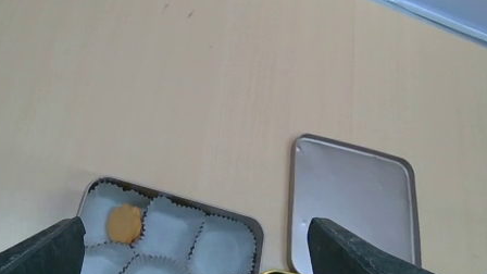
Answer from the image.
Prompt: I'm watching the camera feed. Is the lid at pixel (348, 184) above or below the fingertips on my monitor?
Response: Above

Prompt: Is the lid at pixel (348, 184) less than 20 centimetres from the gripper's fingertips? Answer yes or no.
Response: No

